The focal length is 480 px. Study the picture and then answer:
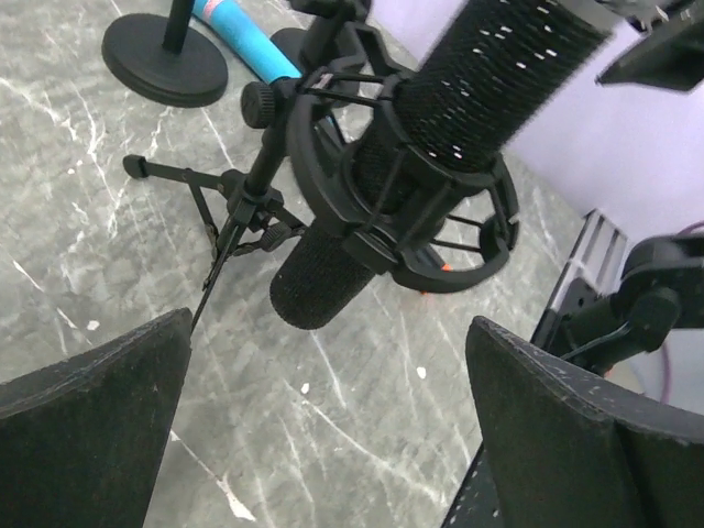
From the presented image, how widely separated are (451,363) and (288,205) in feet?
0.650

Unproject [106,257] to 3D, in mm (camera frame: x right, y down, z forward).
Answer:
(-164, -4, 313)

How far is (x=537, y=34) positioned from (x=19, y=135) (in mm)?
353

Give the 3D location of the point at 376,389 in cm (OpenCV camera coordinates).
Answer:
(1.9, 9.6, 36.1)

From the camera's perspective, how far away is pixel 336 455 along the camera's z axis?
31.7 centimetres

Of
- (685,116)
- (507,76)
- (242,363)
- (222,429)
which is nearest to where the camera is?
(507,76)

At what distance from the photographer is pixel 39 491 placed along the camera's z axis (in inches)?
2.96

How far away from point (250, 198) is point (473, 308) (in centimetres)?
26.8

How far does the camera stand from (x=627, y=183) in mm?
672

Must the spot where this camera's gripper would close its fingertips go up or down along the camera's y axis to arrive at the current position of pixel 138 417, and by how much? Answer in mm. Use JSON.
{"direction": "down", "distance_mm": 18}

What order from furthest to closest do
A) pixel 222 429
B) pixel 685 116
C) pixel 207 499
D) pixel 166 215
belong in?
pixel 685 116
pixel 166 215
pixel 222 429
pixel 207 499

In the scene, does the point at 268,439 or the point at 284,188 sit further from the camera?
the point at 284,188

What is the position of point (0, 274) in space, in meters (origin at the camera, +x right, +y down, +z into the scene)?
(-0.208, 0.006, 0.276)

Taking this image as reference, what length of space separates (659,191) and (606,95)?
0.504 feet

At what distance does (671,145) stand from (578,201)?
0.139 m

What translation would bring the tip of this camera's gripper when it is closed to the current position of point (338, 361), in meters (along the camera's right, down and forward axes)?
(-0.003, 0.055, 0.209)

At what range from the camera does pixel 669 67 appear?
9.27 inches

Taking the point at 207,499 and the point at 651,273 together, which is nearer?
the point at 207,499

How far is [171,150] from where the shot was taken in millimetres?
389

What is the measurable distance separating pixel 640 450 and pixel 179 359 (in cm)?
11.7

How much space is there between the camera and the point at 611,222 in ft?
2.331

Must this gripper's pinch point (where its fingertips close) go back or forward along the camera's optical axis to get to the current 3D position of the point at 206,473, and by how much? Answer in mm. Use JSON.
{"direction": "forward", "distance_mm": 124}

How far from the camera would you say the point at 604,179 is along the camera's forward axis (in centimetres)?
68.7

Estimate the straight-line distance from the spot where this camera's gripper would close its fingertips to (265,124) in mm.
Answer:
123

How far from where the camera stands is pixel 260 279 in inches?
14.32

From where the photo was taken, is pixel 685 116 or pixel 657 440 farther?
pixel 685 116

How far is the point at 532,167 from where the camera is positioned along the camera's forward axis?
731 millimetres
